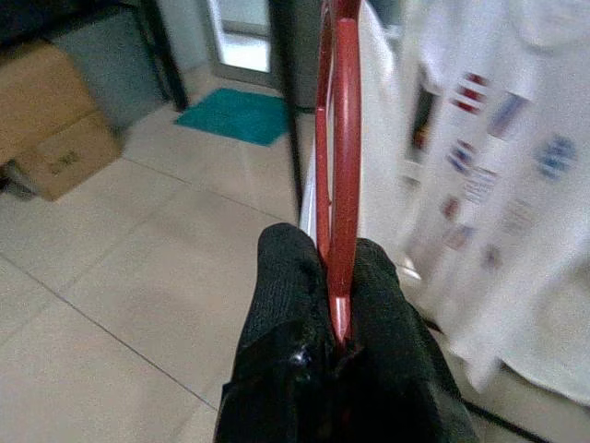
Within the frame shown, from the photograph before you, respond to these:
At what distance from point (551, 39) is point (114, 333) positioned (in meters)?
1.036

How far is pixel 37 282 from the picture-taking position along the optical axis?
110.7 cm

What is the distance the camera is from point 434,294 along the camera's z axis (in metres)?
0.647

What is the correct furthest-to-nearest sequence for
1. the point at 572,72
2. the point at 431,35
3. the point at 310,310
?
the point at 431,35 > the point at 572,72 > the point at 310,310

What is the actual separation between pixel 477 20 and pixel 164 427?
900mm

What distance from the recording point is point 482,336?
0.506 m

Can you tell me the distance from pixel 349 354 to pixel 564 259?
16.16 inches

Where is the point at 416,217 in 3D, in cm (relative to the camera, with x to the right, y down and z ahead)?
(21.1, 0.0, 64.7)

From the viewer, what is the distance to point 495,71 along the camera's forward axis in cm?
40.9

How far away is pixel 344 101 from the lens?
0.066 metres

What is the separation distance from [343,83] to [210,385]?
0.894 metres

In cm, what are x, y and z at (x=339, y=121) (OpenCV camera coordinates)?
(0.8, -1.7, 6.7)

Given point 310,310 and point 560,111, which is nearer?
point 310,310

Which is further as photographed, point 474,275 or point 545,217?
point 474,275

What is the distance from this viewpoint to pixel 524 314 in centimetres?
45.5

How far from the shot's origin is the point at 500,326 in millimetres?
480

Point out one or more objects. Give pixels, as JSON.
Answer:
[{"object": "red hanger", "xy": [338, 119]}]

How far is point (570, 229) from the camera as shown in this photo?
0.351 m
